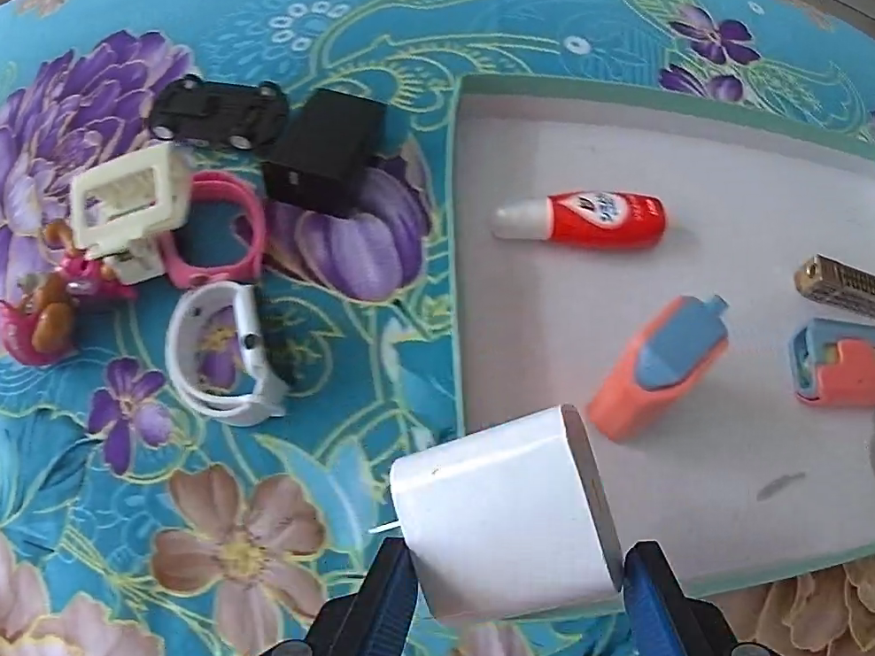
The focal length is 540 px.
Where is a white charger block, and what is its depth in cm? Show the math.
Location: (505, 511)
Endpoints: (476, 432), (532, 615)
Apparent span = √((532 - 476)² + (615 - 432)²) = 191 px
Actual span ≈ 4.3 cm
Depth = focal length × actual span / apparent span = 540 × 4.3 / 191 = 12.2 cm
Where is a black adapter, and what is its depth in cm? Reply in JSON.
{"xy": [328, 152], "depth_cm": 19.9}
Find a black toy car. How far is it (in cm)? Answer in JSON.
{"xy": [221, 112], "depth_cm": 19.8}
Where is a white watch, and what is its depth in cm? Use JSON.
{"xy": [226, 351], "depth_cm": 20.2}
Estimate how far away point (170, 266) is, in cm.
18.8
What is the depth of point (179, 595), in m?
0.18
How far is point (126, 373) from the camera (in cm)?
18.9
